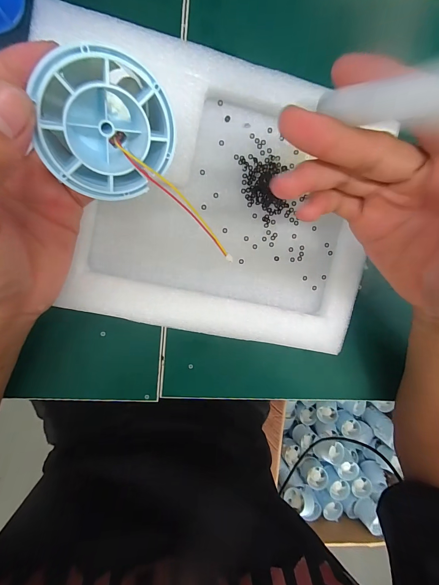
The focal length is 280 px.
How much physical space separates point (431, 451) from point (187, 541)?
0.665ft

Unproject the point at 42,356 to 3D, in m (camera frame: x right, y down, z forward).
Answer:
(-0.138, 0.050, 0.220)

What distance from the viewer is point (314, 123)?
0.118 m

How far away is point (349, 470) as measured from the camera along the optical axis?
691 mm

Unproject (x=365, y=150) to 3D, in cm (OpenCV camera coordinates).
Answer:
(6.5, -6.4, 12.5)

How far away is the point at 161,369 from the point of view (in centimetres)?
23.8

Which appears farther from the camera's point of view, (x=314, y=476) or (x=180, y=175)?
(x=314, y=476)

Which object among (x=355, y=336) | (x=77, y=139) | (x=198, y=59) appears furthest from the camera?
(x=355, y=336)

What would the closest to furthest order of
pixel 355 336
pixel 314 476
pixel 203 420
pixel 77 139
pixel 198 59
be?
pixel 77 139 → pixel 198 59 → pixel 355 336 → pixel 203 420 → pixel 314 476

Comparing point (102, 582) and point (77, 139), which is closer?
point (77, 139)

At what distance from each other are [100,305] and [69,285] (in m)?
0.024

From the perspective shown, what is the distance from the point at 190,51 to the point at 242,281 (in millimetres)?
158

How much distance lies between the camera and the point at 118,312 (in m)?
0.195

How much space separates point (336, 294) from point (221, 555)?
21.3 cm

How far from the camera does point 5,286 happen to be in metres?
0.129

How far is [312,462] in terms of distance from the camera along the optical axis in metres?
0.715

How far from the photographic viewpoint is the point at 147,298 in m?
0.208

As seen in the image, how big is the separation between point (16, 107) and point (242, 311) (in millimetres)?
163

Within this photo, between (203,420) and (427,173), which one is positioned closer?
(427,173)

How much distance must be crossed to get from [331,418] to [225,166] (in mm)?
741

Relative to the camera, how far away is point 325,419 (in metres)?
0.751

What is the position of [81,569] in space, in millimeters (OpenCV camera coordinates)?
(-89, 179, 186)

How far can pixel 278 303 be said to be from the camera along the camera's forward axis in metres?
0.228
